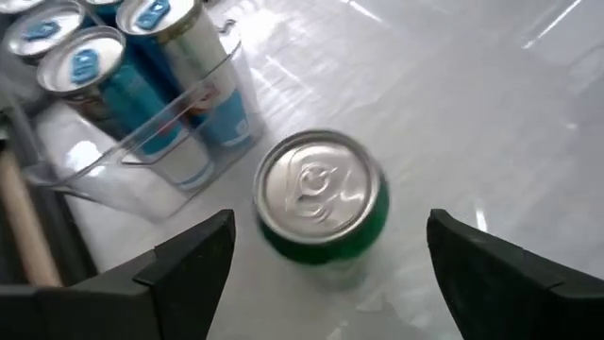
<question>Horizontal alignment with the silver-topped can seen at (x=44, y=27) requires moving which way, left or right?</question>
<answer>My answer: left.</answer>
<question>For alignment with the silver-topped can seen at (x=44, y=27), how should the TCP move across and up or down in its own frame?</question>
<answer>Go 18.2 centimeters left and 7.7 centimeters up.</answer>
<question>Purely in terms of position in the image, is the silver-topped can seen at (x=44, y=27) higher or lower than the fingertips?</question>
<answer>In the image, the silver-topped can seen at (x=44, y=27) appears higher than the fingertips.</answer>
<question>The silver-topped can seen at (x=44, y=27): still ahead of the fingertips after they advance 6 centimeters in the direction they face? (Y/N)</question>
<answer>Y</answer>
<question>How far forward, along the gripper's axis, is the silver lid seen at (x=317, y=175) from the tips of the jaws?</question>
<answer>3.9 centimeters along the approach axis.</answer>
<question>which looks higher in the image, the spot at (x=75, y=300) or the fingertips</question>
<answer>In the image, the fingertips appear higher than the spot at (x=75, y=300).</answer>
